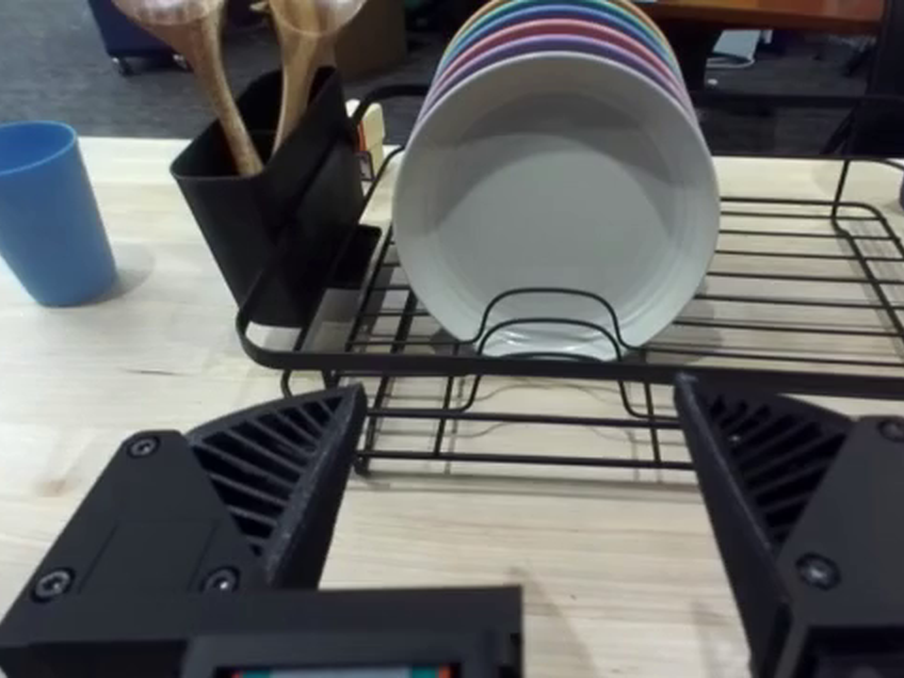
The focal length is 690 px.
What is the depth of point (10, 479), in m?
0.354
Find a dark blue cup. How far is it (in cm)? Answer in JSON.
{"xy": [48, 198], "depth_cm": 41.3}
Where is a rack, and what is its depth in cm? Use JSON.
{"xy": [823, 321], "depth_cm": 44.8}
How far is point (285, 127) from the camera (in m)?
0.384
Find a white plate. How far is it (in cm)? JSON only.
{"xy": [554, 196], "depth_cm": 38.5}
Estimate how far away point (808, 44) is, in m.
3.404
